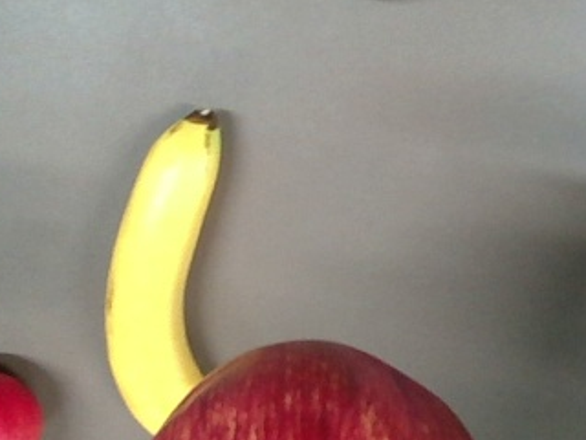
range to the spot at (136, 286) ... 356mm
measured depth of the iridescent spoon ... not found
